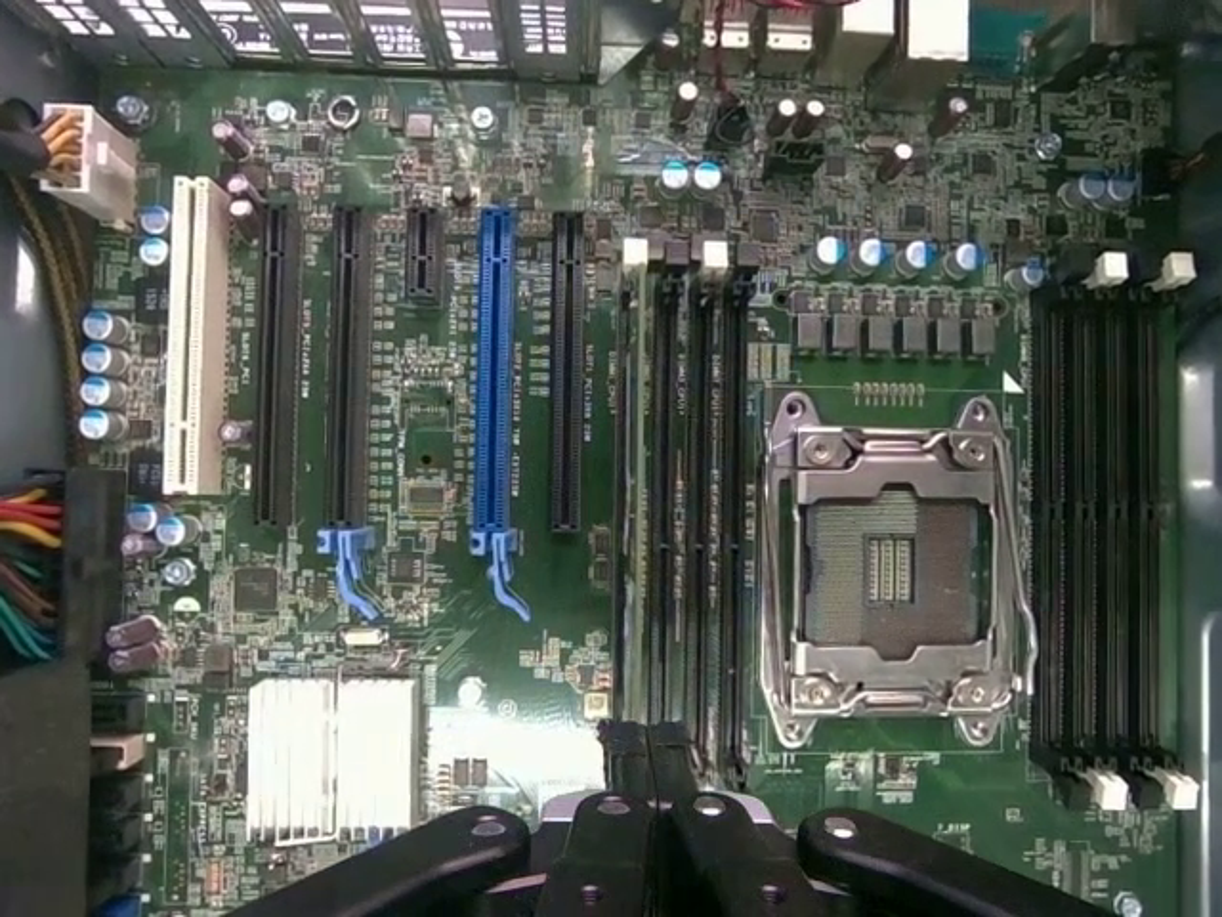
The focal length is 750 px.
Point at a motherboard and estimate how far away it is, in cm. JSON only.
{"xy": [558, 409], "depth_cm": 21.6}
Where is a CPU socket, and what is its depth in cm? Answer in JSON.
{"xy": [892, 602], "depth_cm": 21.9}
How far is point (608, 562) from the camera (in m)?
0.217
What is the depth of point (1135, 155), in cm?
23.0
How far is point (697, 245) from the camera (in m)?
0.218
